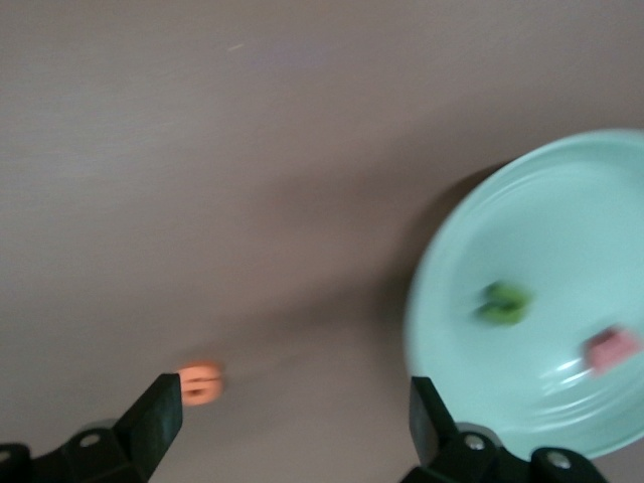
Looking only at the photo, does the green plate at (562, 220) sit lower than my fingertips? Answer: No.
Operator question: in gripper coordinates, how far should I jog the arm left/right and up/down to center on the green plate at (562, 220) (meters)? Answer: Right 0.148 metres; up 0.065 metres.
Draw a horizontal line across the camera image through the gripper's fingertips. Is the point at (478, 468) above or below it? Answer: Below.
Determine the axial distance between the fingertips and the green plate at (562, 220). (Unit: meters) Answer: 0.064 metres.
